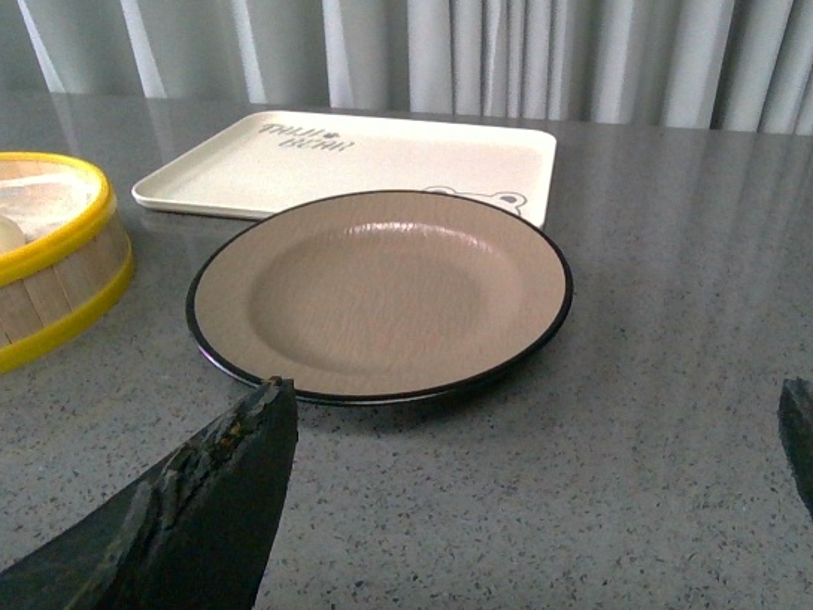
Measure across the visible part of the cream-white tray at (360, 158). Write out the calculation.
Real size ≈ 38.4 cm
Opposite edges: (170, 162), (551, 173)
Apparent size = √((551 − 170)² + (173 − 162)²) = 381 px
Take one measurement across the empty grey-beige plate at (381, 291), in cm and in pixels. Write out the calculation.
Real size ≈ 21.4 cm
Opposite edges: (185, 311), (572, 284)
Apparent size = √((572 − 185)² + (311 − 284)²) = 388 px
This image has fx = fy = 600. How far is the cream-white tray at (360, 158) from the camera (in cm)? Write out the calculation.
Distance = focal length × real size / apparent size = 600 × 38.4 / 381 = 60.5 cm
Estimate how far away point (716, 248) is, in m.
0.485
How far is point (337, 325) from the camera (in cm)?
35.3
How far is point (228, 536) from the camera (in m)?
0.079
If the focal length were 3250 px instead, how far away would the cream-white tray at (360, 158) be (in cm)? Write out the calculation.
Distance = focal length × real size / apparent size = 3250 × 38.4 / 381 = 327.6 cm
